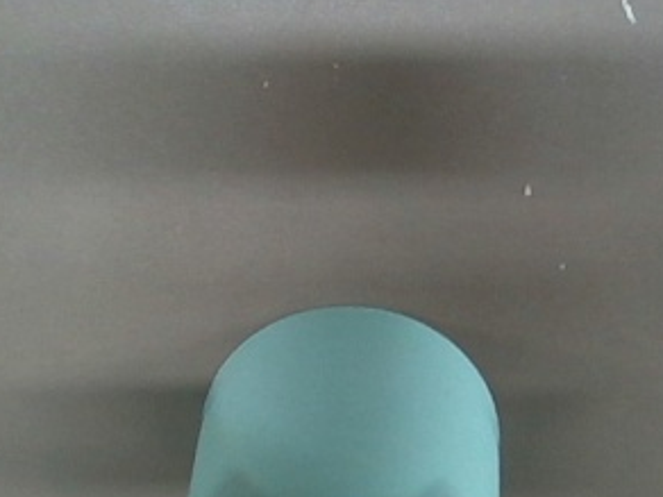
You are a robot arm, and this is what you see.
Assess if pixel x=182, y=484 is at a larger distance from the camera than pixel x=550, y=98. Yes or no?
Yes.
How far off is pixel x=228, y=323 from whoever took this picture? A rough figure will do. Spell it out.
Two hundred seventeen millimetres.
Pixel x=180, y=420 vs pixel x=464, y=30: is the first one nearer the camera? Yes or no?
No.
